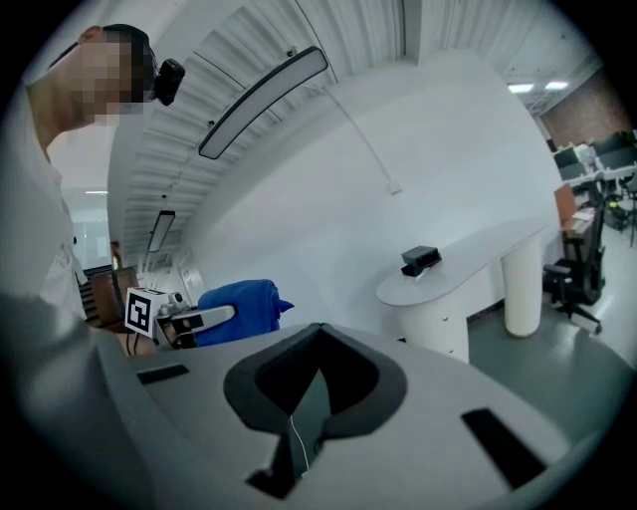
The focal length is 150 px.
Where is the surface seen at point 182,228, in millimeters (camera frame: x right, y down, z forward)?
(-2600, -454, 2257)

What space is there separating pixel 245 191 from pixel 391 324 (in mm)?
1983

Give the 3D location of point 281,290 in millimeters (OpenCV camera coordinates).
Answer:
(-407, 395, 1526)

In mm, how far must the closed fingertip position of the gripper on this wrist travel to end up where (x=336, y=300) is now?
1273

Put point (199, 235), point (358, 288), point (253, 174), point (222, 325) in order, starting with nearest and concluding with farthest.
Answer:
point (222, 325) < point (358, 288) < point (253, 174) < point (199, 235)

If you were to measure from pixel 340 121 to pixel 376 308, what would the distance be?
1637mm

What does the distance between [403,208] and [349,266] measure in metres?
0.612

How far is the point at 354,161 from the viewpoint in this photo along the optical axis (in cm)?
107.9

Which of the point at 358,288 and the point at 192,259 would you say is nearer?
the point at 358,288

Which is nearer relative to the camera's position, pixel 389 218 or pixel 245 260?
pixel 389 218

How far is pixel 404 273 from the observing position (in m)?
0.848

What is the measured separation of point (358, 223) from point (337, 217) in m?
0.176

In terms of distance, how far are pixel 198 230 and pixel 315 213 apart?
6.655 ft

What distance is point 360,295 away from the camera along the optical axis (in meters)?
1.226

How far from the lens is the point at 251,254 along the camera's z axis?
1.611 m

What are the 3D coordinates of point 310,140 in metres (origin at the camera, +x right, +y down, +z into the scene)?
(-0.091, -1.006, 1.179)

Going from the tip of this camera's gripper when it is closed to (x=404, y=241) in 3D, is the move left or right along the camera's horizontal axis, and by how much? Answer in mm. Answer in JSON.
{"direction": "right", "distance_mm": 636}

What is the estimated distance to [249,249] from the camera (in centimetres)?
161.2

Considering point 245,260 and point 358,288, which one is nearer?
point 358,288

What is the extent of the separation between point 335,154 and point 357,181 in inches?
12.02

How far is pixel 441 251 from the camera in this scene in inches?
36.13

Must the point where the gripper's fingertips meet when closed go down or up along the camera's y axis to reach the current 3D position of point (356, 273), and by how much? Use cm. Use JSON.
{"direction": "down", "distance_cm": 11.8}

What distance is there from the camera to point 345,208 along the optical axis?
3.821 ft

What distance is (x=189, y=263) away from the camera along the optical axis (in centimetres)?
229.5

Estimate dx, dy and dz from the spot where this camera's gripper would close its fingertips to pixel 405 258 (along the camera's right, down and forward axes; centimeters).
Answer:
(54.4, -1.6, 76.9)

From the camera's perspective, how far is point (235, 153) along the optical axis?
1432 millimetres

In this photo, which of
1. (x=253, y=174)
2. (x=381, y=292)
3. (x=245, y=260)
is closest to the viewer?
(x=381, y=292)
